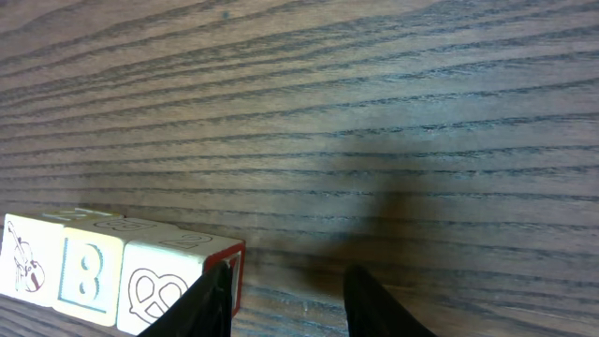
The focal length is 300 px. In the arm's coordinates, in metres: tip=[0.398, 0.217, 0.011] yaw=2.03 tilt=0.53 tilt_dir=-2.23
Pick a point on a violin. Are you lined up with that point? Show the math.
Violin: pixel (30, 271)
Going straight down, the gripper lands at: (309, 262)
Gap right in the image ≈ -0.098 m
Gap up in the image ≈ -0.003 m
Image right, in the arm's axes = (cos(yaw), sin(yaw)) = (cos(2.03), sin(2.03)) = (-0.443, 0.896)
Image up, in the arm's axes = (-sin(yaw), cos(yaw)) = (-0.896, -0.443)
Move = gap right * image right + gap up * image up = -0.098 * (-0.443, 0.896) + (-0.003) * (-0.896, -0.443) = (0.046, -0.086) m
Goal = tip + move = (0.398, 0.217) + (0.046, -0.086) = (0.444, 0.131) m
Length of the move = sqrt(0.046^2 + (-0.086)^2) = 0.098 m
Lined up (within 0.02 m)? 0.098 >= 0.02, so no
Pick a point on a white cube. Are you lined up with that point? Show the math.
White cube: pixel (167, 261)
Going straight down, the gripper lands at: (309, 262)
Gap right in the image ≈ -0.040 m
Gap up in the image ≈ 0.005 m
Image right, in the arm's axes = (cos(yaw), sin(yaw)) = (cos(2.03), sin(2.03)) = (-0.443, 0.896)
Image up, in the arm's axes = (-sin(yaw), cos(yaw)) = (-0.896, -0.443)
Move = gap right * image right + gap up * image up = -0.040 * (-0.443, 0.896) + 0.005 * (-0.896, -0.443) = (0.013, -0.038) m
Goal = tip + move = (0.398, 0.217) + (0.013, -0.038) = (0.411, 0.179) m
Length of the move = sqrt(0.013^2 + (-0.038)^2) = 0.040 m
Lined up (within 0.02 m)? 0.040 >= 0.02, so no
